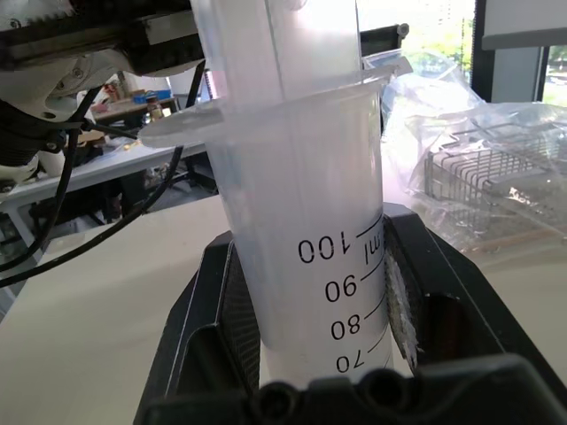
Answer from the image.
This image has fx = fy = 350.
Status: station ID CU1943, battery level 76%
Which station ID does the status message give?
The station ID given is CU1943.
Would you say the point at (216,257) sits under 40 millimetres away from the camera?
no
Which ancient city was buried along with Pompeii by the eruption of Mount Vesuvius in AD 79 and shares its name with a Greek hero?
Herculaneum
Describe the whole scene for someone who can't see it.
A black gripper is around a translucent plastic measuring container with black markings, above a pale tabletop. A wire rack or basket in clear plastic wrapping sits to the right, and part of a white and black machine with dark cables is on the left. Behind them are a cluttered desk and bright windows with greenery outside.
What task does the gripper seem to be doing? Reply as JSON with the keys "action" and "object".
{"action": "holding", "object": "translucent plastic measuring container"}
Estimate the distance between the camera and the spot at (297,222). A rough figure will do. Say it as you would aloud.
sixty-eight millimetres
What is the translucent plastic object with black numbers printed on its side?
A measuring cup or graduated cylinder
